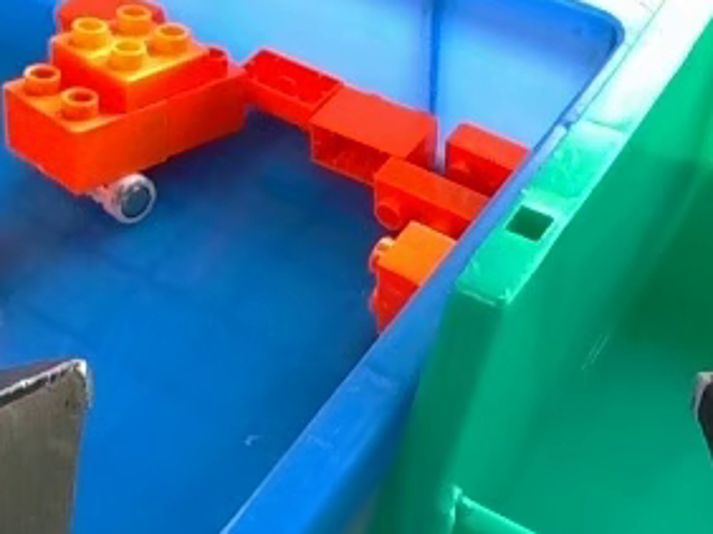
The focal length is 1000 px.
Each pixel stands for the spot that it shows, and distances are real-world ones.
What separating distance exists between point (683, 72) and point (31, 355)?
0.549 ft

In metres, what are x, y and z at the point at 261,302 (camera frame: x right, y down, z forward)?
(-0.025, 0.010, 0.261)

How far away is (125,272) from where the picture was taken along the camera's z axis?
270 millimetres

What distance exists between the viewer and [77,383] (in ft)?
0.317

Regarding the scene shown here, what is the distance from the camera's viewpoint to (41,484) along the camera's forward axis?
0.273ft

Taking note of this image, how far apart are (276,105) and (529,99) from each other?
7.3cm

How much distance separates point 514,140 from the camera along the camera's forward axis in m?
0.280

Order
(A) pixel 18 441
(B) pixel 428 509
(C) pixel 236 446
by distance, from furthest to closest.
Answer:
(C) pixel 236 446 → (B) pixel 428 509 → (A) pixel 18 441

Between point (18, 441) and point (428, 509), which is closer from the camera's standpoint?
point (18, 441)

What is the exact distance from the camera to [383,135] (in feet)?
0.909

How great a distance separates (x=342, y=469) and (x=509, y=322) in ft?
0.121

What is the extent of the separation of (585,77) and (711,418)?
0.554 feet

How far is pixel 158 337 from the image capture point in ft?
0.832

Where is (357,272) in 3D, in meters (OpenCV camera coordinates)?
(0.000, 0.002, 0.267)

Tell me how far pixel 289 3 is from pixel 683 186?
0.123m

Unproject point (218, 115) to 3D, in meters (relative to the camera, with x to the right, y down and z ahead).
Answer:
(-0.040, -0.044, 0.297)

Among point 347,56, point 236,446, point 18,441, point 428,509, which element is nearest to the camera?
point 18,441

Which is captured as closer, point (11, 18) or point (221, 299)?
point (221, 299)

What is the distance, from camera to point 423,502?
0.574ft

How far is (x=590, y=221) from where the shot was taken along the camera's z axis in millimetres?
189

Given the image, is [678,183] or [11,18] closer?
[678,183]

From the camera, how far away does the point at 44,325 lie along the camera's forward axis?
10.17 inches
